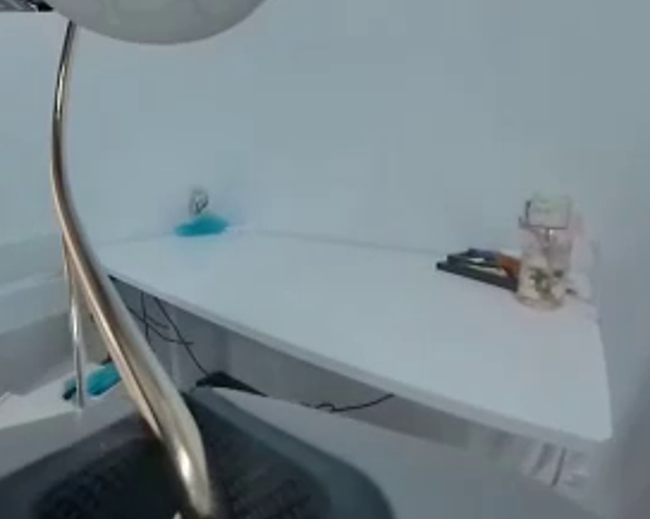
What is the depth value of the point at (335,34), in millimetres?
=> The point at (335,34) sits about 956 mm away.
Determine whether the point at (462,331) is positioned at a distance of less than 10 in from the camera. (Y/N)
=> N
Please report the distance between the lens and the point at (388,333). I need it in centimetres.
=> Roughly 51.6 cm.
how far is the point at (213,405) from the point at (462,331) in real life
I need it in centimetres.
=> It comes to 48.8 cm.
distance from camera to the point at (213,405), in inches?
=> Estimated at 3.7 in.
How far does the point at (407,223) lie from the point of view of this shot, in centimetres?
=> 98.6 cm from the camera.
